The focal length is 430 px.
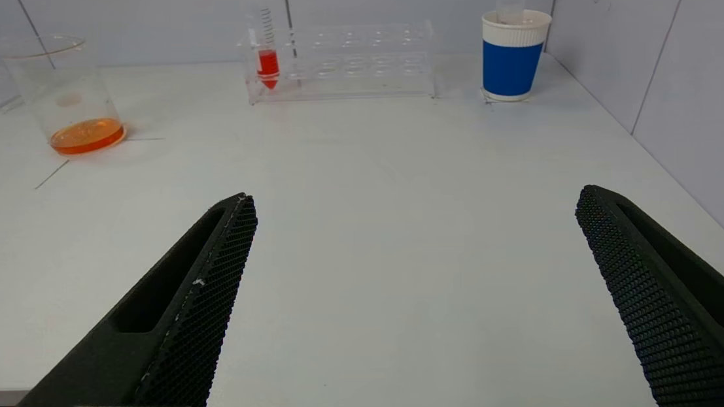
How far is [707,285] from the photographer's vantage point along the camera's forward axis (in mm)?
81

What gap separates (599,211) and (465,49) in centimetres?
62.4

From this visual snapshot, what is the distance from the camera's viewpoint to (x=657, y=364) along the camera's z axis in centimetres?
8.2

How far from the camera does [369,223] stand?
34.3 centimetres

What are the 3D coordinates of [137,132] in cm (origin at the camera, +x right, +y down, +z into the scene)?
(-26.0, -8.2, 51.0)

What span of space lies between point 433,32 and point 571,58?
20.5cm

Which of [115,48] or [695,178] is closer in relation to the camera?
[695,178]

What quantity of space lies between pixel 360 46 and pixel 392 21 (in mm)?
62

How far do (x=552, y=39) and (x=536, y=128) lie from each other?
272 millimetres

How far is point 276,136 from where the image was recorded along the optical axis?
47.9 centimetres

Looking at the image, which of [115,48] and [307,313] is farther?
[115,48]

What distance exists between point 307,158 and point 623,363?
321 millimetres

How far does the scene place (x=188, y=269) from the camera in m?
0.098

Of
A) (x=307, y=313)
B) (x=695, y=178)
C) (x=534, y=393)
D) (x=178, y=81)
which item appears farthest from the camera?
(x=178, y=81)

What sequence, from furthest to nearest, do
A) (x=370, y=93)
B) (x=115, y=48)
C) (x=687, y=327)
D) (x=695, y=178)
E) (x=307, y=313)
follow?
(x=115, y=48), (x=370, y=93), (x=695, y=178), (x=307, y=313), (x=687, y=327)

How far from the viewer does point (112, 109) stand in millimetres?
491

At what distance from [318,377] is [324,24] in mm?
571

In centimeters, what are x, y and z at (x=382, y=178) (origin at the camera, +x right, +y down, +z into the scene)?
(2.0, -2.3, 39.6)

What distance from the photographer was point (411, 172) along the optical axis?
402mm

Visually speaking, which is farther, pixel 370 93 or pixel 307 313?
pixel 370 93

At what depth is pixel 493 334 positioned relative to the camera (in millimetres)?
249

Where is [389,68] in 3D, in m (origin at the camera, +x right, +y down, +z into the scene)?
(0.035, -0.168, 0.539)

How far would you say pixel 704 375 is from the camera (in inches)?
2.72
